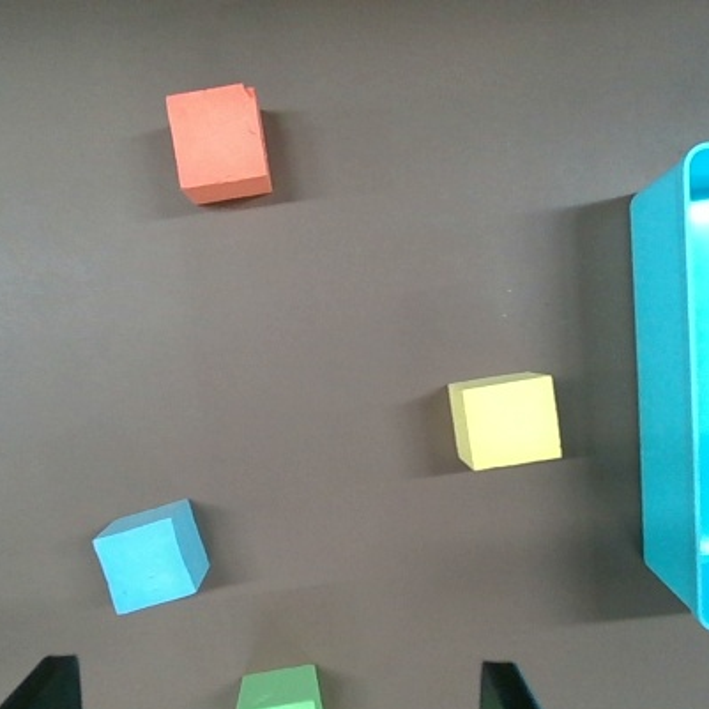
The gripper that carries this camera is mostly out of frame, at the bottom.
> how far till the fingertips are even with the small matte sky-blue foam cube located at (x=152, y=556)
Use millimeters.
325 millimeters
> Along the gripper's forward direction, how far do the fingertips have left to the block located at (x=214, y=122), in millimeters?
323 millimeters
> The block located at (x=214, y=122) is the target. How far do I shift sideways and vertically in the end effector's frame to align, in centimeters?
left: 6.4 centimeters, then up: 22.8 centimeters
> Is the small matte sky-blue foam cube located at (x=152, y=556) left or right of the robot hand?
left
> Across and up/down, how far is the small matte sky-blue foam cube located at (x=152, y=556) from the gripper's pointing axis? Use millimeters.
left: 115 millimeters, then down: 71 millimeters
